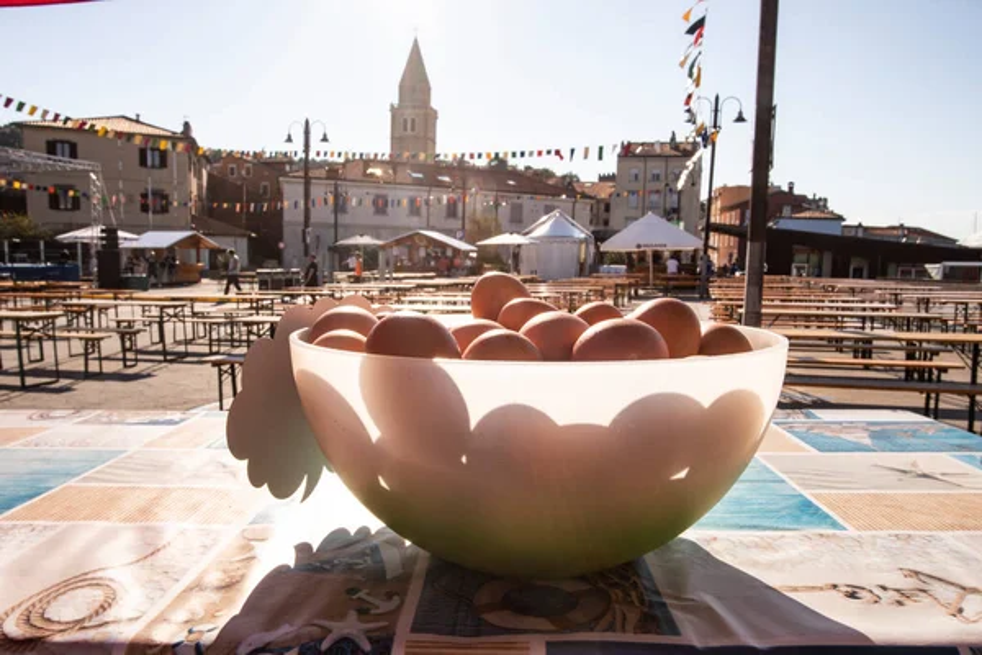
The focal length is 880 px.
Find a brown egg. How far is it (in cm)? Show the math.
Position in the image: (619, 343)
Endpoints: (573, 346), (663, 339)
Size in pixels = √((663 − 573)² + (346 − 339)²) = 90 px
Physical size ≈ 5.2 cm
Distance from the camera = focal length × physical size ÷ size in pixels = 880 × 5.2 ÷ 90 = 50.8 cm
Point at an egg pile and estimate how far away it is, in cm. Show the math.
Position in the image: (527, 329)
Endpoints: (311, 326), (747, 339)
Size in pixels = √((747 − 311)² + (339 − 326)²) = 436 px
Physical size ≈ 27.4 cm
Distance from the camera = focal length × physical size ÷ size in pixels = 880 × 27.4 ÷ 436 = 55.3 cm
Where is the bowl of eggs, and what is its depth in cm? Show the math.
Position in the image: (536, 421)
Endpoints: (305, 411), (766, 426)
Size in pixels = √((766 − 305)² + (426 − 411)²) = 461 px
Physical size ≈ 24.5 cm
Distance from the camera = focal length × physical size ÷ size in pixels = 880 × 24.5 ÷ 461 = 46.8 cm
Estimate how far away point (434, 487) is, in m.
0.464
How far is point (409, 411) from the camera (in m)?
0.455
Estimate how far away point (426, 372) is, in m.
0.447
